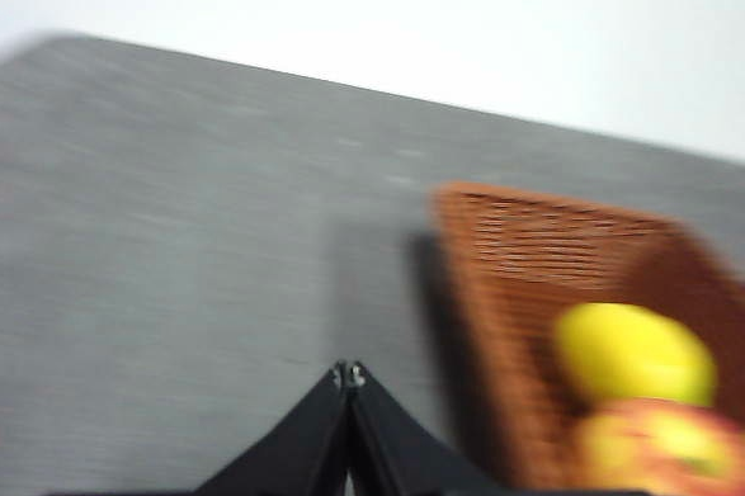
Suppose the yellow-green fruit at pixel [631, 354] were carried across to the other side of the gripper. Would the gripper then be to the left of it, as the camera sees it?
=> No
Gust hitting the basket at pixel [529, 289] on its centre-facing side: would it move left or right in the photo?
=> Right
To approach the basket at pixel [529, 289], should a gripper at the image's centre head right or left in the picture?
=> Right
